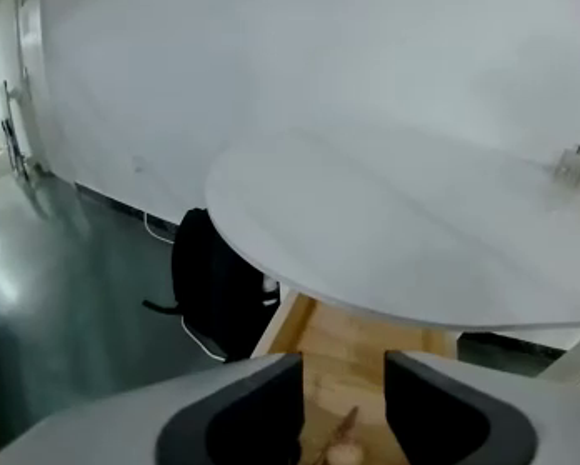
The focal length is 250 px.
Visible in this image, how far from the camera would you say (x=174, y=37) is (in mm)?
789

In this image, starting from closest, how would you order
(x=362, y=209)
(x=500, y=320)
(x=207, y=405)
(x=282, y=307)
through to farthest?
(x=207, y=405), (x=500, y=320), (x=362, y=209), (x=282, y=307)

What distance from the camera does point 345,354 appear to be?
359 mm

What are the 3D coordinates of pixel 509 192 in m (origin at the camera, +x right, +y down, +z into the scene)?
(0.343, -0.066, 0.302)

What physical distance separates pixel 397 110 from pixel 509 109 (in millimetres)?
290

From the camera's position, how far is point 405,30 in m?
0.467

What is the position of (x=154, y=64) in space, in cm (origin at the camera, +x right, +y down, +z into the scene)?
(-58.7, -68.1, 90.1)

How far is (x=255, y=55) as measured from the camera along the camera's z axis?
69.2cm

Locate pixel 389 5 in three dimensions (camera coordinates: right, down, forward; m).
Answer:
(0.212, -0.556, 0.452)

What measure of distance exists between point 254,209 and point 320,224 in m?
0.069

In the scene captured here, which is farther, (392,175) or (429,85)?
(429,85)

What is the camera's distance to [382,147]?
0.441 m

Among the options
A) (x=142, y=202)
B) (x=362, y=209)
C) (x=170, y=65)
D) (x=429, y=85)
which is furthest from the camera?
(x=142, y=202)

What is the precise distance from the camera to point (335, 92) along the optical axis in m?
0.641

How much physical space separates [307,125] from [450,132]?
41.6 cm

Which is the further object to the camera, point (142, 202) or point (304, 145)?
point (142, 202)

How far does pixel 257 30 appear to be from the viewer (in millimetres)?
646

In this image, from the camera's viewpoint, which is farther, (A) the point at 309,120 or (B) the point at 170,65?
(B) the point at 170,65

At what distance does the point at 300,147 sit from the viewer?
1.383 feet

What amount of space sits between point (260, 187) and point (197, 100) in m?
0.813

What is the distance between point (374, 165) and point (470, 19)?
0.477m

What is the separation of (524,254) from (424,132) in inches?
19.62

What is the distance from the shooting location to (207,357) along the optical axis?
0.938 metres
